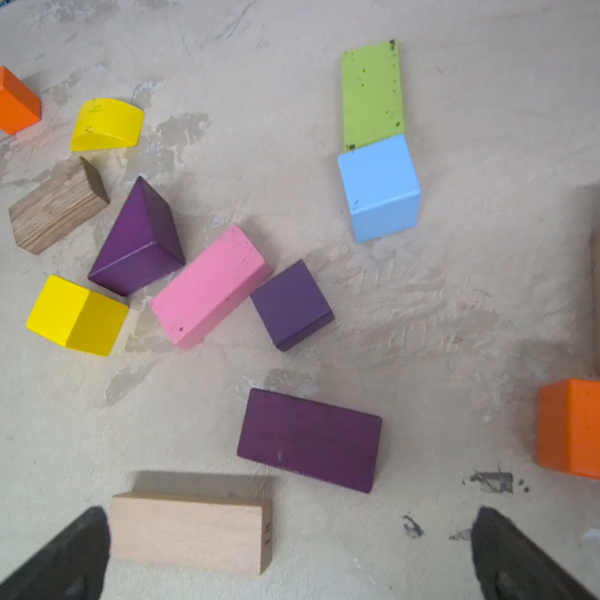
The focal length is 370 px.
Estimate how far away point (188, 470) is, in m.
0.186
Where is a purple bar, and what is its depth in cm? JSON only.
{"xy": [309, 440], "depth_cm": 16.0}
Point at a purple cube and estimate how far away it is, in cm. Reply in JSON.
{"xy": [291, 304], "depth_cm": 17.6}
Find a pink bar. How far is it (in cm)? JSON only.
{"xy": [210, 285], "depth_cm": 19.0}
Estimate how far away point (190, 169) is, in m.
0.231
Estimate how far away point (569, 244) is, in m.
0.164
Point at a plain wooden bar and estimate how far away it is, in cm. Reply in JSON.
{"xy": [189, 532], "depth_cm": 16.4}
